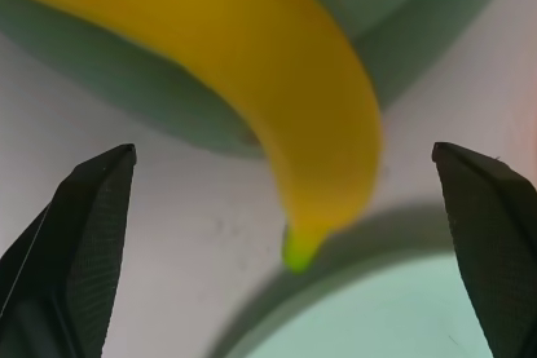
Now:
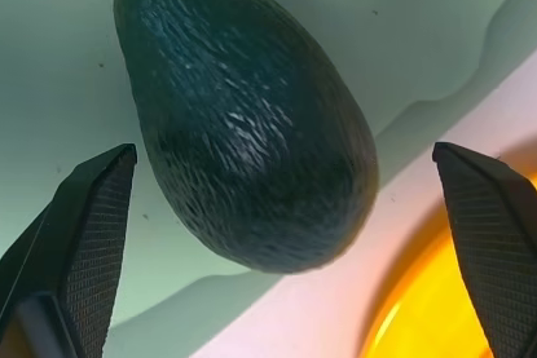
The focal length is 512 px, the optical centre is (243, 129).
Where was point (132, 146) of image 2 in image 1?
on the gripper
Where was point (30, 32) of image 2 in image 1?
out of view
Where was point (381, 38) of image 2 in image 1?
out of view
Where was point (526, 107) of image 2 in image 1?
out of view
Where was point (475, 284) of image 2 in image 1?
on the gripper
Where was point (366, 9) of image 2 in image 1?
out of view
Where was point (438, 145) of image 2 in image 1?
on the gripper
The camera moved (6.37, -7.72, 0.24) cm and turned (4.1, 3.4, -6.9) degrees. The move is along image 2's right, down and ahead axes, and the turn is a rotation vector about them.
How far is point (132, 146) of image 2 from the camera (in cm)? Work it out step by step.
In image 1: it moves with the camera, so can't triangulate
Estimated depth ≈ 13.2 cm
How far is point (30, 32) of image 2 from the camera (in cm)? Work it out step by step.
In image 1: out of view, so can't triangulate
Estimated depth ≈ 14.5 cm
